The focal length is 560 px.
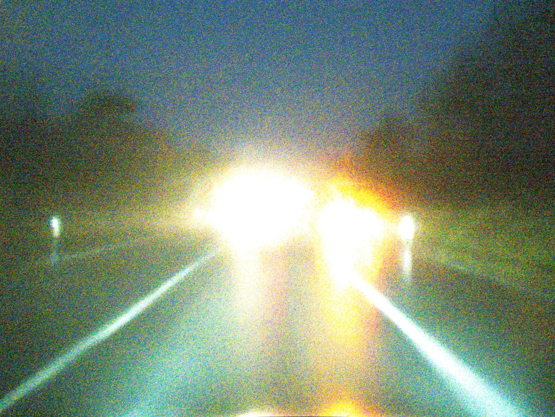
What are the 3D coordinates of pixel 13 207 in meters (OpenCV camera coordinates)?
(-14.61, -0.07, 31.68)

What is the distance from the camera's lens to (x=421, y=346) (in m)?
6.50

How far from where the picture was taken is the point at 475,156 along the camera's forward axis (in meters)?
30.4

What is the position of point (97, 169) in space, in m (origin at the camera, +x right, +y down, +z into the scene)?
(-15.63, -3.26, 49.31)

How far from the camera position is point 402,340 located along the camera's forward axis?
6790mm

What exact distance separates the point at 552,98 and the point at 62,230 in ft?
73.7

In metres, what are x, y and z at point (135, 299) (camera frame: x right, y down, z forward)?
(-2.14, 1.31, 8.57)

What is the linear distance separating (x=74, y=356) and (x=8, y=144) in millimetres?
36272

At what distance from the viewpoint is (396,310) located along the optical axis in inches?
335

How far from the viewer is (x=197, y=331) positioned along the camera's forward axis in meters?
7.09

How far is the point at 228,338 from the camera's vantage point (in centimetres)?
669

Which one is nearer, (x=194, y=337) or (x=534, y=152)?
(x=194, y=337)

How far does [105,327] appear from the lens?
716 cm

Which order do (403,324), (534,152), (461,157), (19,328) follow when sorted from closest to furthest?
1. (19,328)
2. (403,324)
3. (534,152)
4. (461,157)

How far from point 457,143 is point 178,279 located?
23638 millimetres

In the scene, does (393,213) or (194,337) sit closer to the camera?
(194,337)

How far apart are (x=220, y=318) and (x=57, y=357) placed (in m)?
2.22

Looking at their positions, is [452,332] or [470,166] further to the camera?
[470,166]

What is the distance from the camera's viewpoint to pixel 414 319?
7.53 metres

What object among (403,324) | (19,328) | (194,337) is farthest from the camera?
(403,324)

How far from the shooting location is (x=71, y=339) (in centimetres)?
671

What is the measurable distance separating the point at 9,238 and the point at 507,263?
2205 cm

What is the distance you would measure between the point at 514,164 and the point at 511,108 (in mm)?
2523
